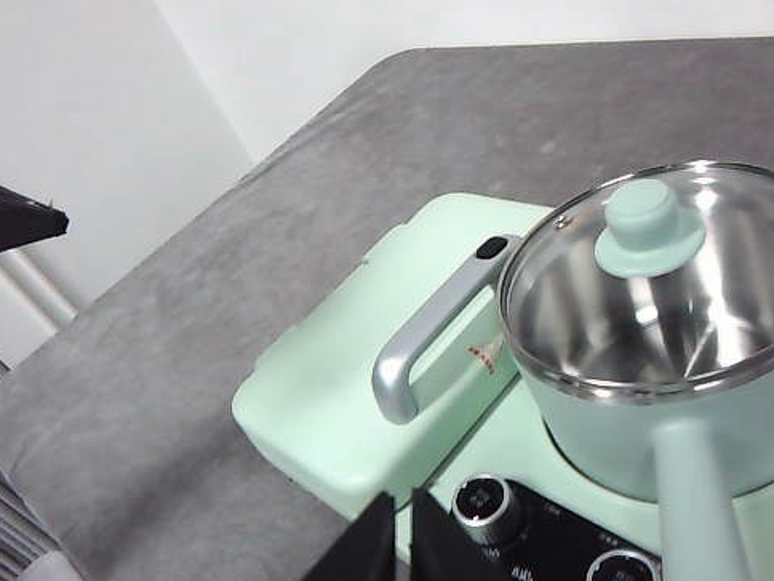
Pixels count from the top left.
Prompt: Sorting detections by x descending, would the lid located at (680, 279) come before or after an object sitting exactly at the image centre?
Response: Before.

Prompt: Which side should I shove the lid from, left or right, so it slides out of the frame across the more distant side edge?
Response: Right.

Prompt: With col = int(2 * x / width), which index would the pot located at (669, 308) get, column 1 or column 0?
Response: Column 1.

